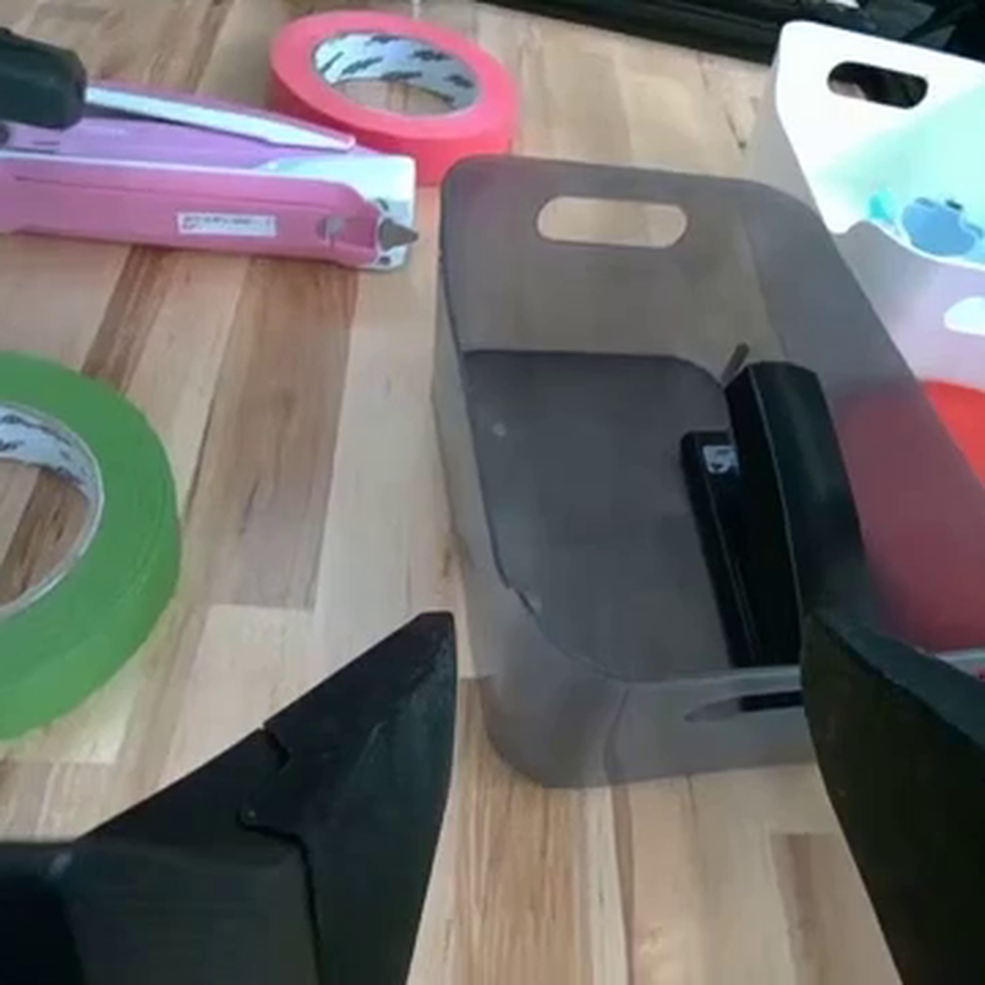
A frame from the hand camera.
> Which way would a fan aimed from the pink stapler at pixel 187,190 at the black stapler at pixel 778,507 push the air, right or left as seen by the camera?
Right.
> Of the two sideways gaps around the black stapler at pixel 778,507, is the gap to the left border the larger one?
Yes.
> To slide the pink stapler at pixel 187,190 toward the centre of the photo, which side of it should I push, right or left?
Left.
